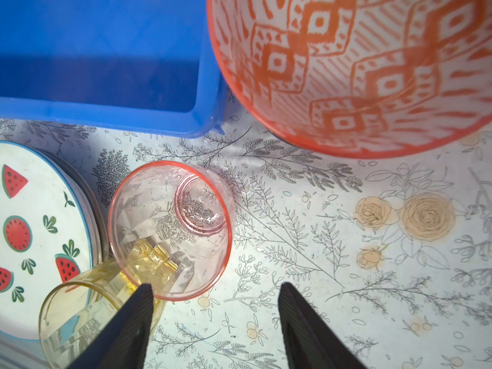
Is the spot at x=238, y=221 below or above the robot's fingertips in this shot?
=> Above
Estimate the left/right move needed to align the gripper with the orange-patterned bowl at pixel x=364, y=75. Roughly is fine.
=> Right by 8 centimetres
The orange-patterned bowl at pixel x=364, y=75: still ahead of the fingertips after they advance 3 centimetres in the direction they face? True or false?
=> True
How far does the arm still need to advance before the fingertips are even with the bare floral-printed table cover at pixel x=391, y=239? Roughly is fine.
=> 8 centimetres
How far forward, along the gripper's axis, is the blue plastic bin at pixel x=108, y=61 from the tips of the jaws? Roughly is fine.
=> 19 centimetres
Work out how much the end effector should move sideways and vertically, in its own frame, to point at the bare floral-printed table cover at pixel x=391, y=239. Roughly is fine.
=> Right by 16 centimetres and down by 4 centimetres
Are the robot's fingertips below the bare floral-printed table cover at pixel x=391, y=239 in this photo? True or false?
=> True
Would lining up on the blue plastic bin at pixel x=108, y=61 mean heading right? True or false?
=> False
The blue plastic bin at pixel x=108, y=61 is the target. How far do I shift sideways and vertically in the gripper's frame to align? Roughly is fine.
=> Left by 11 centimetres and up by 9 centimetres
